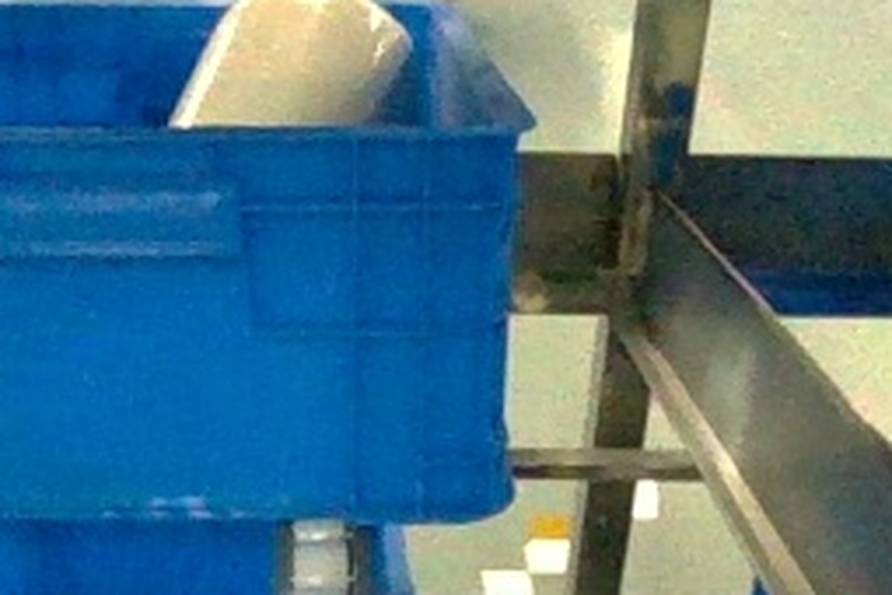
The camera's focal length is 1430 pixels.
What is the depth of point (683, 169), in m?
0.931
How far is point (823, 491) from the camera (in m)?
0.581
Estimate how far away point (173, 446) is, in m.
0.557
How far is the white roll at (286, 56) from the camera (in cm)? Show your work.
True span ~ 12.0 cm
Edges: (199, 58), (405, 54)
Span in pixels = sqrt((405 - 199)**2 + (58 - 54)**2) = 206 px
Depth = focal length * true span / span in pixels = 1430 * 12.0 / 206 = 83.3 cm
